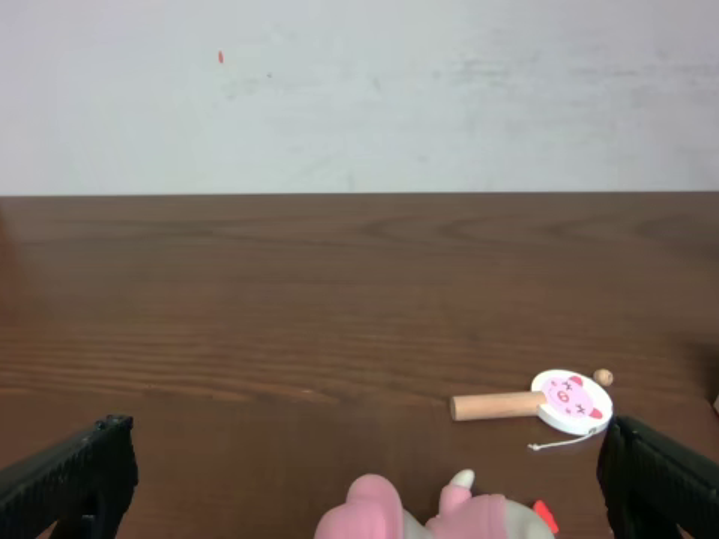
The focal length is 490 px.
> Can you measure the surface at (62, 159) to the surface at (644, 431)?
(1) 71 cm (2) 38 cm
1
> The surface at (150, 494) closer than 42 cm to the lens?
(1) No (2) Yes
2
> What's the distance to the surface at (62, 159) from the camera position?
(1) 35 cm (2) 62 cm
2
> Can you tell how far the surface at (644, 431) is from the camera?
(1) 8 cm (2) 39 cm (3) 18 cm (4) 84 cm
1
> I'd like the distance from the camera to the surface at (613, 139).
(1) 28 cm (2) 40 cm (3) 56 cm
3
